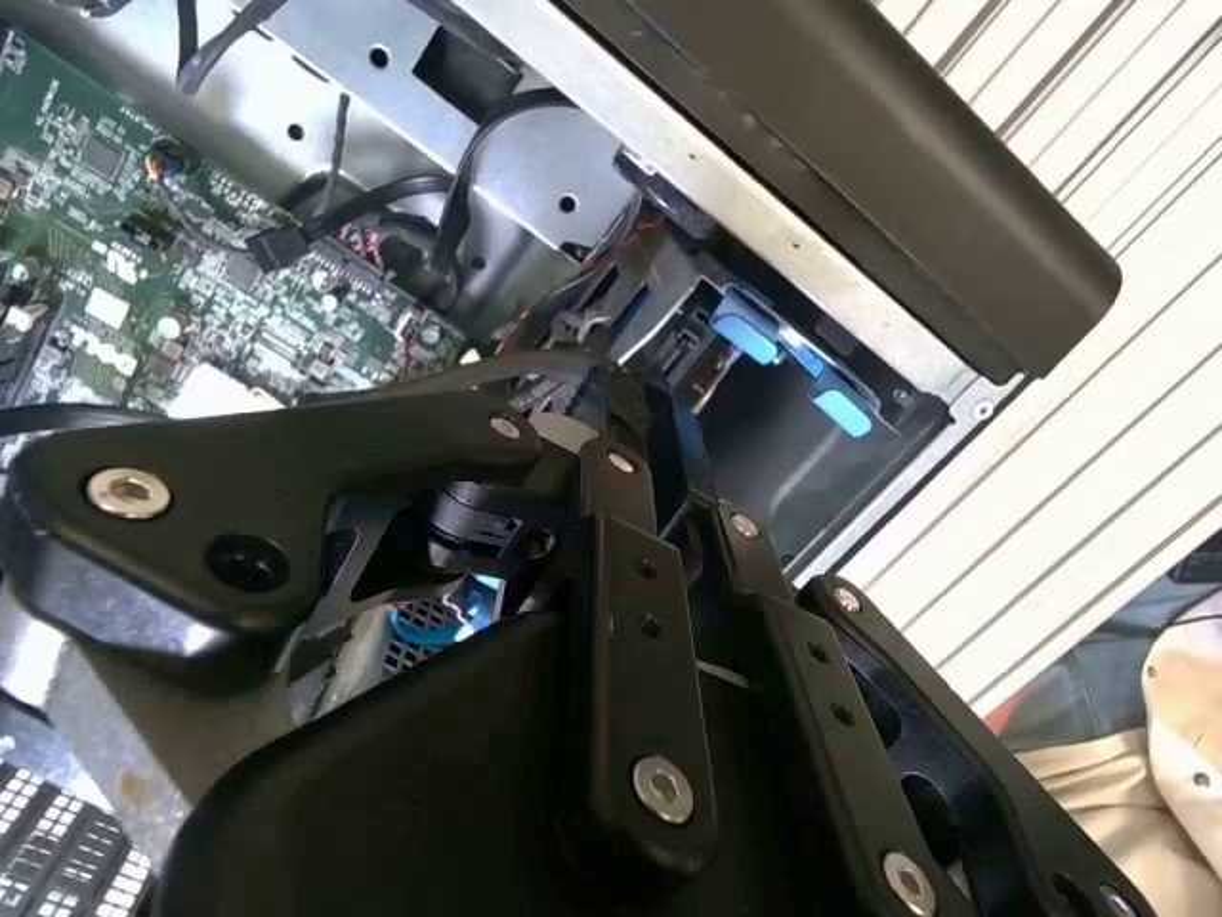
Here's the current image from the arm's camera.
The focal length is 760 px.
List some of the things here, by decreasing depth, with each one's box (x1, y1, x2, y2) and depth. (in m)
- green circuit board: [0, 29, 464, 416]; 0.292 m
- black cable: [369, 212, 437, 254]; 0.286 m
- black cable: [302, 176, 453, 243]; 0.279 m
- black cable: [153, 180, 246, 254]; 0.268 m
- black cable: [498, 195, 643, 352]; 0.232 m
- black cable: [428, 88, 575, 275]; 0.217 m

